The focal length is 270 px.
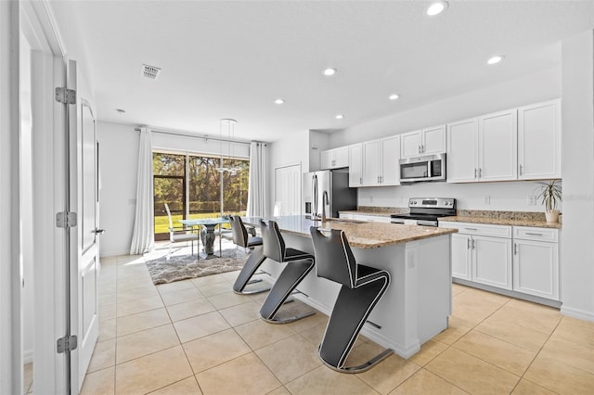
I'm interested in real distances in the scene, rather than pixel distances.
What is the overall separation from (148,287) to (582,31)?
17.8ft

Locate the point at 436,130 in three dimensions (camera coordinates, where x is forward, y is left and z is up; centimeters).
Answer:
(401, -210, 101)

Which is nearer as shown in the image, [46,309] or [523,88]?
[46,309]

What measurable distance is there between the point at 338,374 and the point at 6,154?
2.01m

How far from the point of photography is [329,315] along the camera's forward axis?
265 cm

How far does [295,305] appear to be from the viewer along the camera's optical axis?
2.92 metres

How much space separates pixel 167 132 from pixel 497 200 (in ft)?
20.4

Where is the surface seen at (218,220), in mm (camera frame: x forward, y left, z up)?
(5062, 1491, -432)

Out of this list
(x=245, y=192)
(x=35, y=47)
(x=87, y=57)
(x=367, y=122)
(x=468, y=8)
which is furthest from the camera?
(x=245, y=192)

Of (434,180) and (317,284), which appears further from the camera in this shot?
(434,180)

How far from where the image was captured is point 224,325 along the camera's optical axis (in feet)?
8.17

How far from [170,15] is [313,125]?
3.71 m

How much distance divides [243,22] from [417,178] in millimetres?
3298

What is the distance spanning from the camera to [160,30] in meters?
2.37

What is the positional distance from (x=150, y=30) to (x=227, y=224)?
390 cm

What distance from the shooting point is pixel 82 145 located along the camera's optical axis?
66.2 inches

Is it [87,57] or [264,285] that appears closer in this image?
[87,57]

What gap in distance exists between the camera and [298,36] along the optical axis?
2486 millimetres

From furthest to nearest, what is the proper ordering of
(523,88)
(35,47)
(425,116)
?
(425,116) > (523,88) > (35,47)

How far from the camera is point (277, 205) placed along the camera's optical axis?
20.0 ft

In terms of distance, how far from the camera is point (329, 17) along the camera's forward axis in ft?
7.30

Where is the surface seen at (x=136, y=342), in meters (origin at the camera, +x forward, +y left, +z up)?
(2.22, 1.33, -1.21)

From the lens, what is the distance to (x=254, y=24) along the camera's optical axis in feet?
7.57
